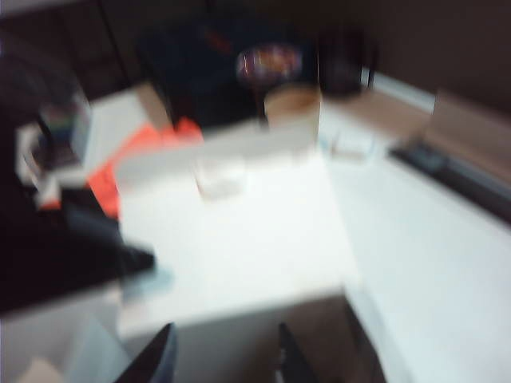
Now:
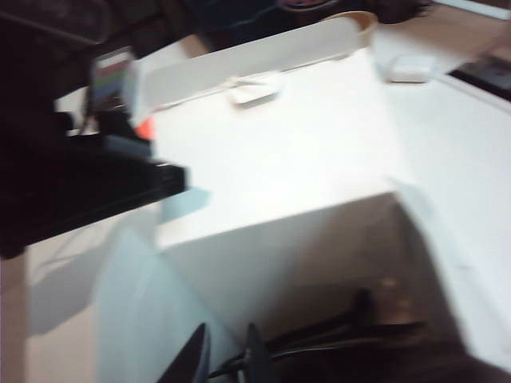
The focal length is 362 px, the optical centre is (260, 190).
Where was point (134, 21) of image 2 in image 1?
[87, 62]
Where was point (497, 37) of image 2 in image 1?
[425, 121]
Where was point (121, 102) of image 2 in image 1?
[73, 153]
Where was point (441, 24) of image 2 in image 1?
[378, 104]
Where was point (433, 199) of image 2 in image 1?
[373, 269]
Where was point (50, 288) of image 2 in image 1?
out of view
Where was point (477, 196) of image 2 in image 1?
[410, 268]
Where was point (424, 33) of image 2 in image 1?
[364, 111]
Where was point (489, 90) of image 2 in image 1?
[419, 169]
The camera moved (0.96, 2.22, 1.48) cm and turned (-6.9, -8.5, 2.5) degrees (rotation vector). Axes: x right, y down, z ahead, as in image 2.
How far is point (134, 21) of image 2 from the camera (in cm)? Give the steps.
Match in image 1: (87, 62)
Lens distortion: small
Without the rotation = (87, 62) rotated by (6.9, 8.5, -2.5) degrees = (136, 27)
Shift in y = 27 - 21 = 6 px, too small to triangulate
Depth by eye: about 228.5 cm
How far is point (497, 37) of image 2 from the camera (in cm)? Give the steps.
Match in image 1: (425, 121)
Lens distortion: small
Without the rotation = (425, 121) rotated by (6.9, 8.5, -2.5) degrees = (498, 57)
Shift in y = 57 - 37 = 20 px
Pixels from centre = 57 - 190 = -133 px
Depth = (focal length * move down - pixels from centre * move ahead) / shift = (362 * 2.22 - (-133) * 1.48) / 20 = (803.64 - (-196.84)) / 20 = 1000.48 / 20 = 50.0 cm
